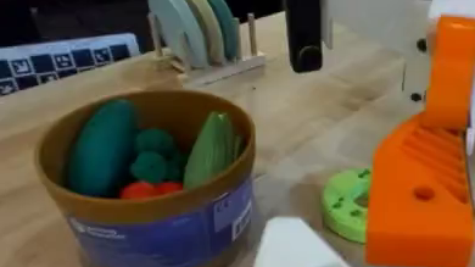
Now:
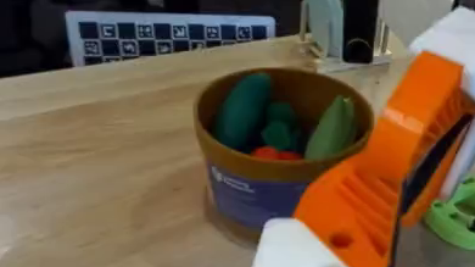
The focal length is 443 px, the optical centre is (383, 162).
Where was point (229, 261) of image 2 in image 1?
out of view
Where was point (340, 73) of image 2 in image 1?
[211, 85]
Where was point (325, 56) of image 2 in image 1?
[190, 70]
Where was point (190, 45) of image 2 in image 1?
[39, 80]
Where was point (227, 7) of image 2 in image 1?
[75, 30]
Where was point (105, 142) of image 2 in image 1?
out of view
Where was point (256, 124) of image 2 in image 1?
[120, 161]
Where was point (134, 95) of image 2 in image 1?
out of view
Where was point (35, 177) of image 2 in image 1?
out of view
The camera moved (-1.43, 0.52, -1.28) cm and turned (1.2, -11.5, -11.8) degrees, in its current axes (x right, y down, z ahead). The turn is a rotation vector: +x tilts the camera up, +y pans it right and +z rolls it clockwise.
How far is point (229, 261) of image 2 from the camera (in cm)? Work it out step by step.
Same point in image 1: out of view, so can't triangulate
Depth by eye ≈ 33.7 cm
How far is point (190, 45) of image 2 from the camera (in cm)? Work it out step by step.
Same point in image 1: (39, 80)
Lens distortion: small
With the camera's turn undone = (39, 80) rotated by (-1.2, 11.5, 11.8) degrees = (184, 46)
Shift in x = 184 − 190 = -6 px, too small to triangulate
Depth by eye ≈ 144.2 cm
